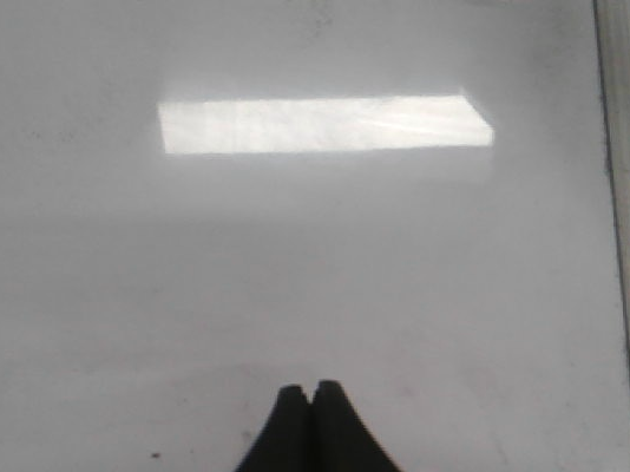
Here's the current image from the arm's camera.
<question>Looking down the gripper's axis, how far ahead of the tips is the board located at (283, 271)? Round it. Don't use digits.</question>
<answer>five centimetres</answer>
